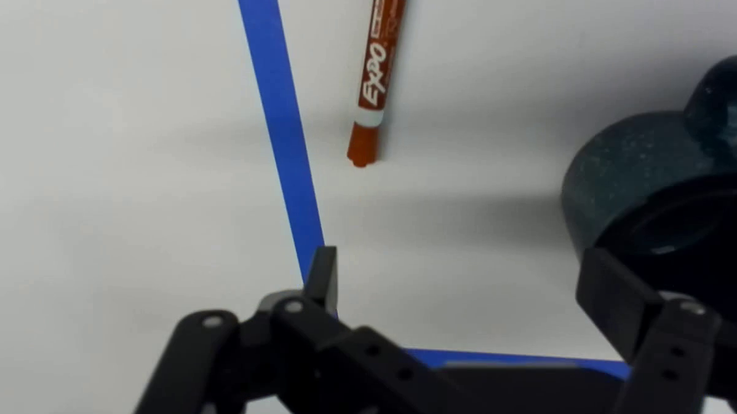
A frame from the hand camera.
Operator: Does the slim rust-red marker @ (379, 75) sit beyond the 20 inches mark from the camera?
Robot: no
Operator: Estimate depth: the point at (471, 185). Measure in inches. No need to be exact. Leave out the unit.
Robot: 11
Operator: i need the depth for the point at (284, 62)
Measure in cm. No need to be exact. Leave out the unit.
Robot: 26
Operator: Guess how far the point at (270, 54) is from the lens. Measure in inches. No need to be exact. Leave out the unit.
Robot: 10
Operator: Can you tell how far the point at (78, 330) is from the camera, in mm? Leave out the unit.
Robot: 435
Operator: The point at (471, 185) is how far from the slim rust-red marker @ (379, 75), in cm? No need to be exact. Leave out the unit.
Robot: 9
